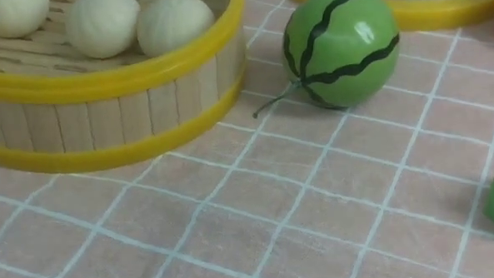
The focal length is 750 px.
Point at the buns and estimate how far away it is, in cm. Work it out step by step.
Pixel: (102, 21)
Endpoints: (65, 22), (136, 22)
Size in the image = 136 - 65 = 71 px
True size ~ 4.9 cm
Distance from the camera = focal length * true size / size in the image = 750 * 4.9 / 71 = 51.8 cm
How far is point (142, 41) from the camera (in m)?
0.49
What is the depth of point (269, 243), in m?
0.42
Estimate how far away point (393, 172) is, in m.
0.46
